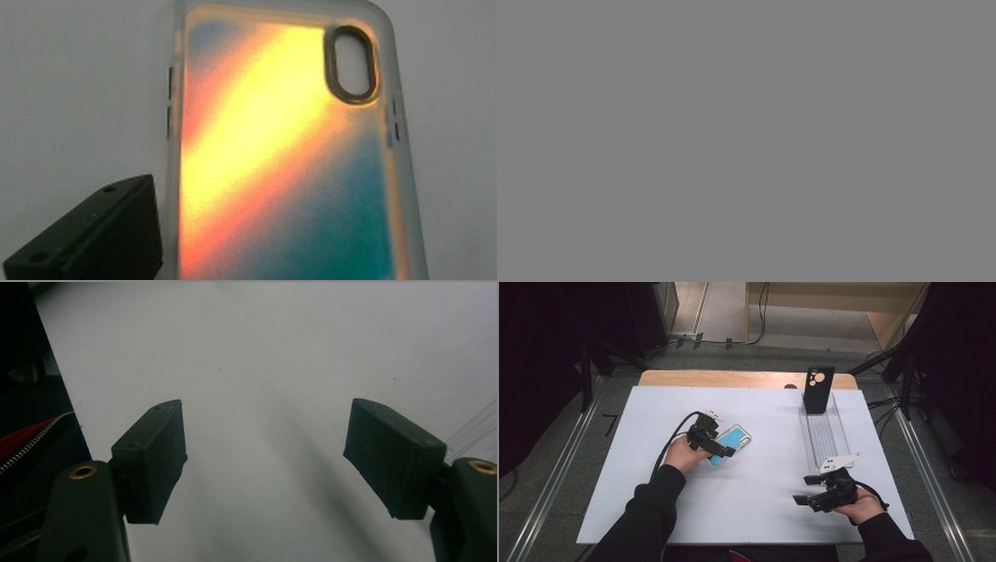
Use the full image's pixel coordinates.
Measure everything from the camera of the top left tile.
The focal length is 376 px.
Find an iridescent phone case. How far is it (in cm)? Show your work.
Location: (292, 220)
Edge pixels: (170, 187), (414, 187)
Span in the image = 414 - 170 = 244 px
Real span ~ 7.9 cm
Distance from the camera = focal length * real span / span in the image = 376 * 7.9 / 244 = 12.2 cm
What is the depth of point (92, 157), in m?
0.106
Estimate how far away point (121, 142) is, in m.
0.109
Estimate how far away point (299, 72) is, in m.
0.130
